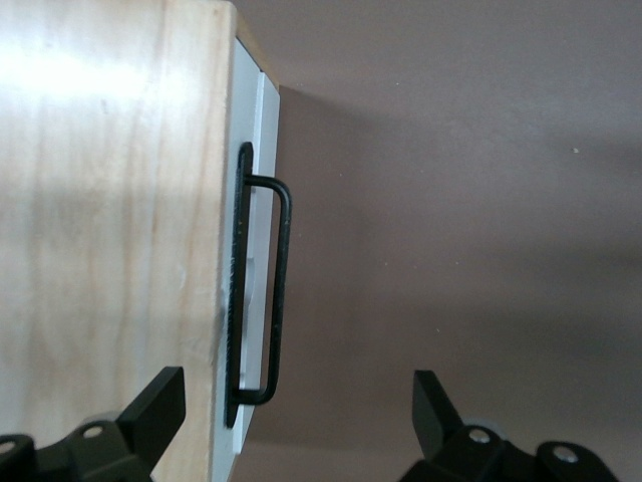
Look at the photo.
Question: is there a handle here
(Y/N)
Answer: Y.

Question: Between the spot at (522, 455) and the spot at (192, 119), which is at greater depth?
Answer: I'd go with the spot at (192, 119).

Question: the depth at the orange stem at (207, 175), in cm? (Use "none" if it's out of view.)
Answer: none

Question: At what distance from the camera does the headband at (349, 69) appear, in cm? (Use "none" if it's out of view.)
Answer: none

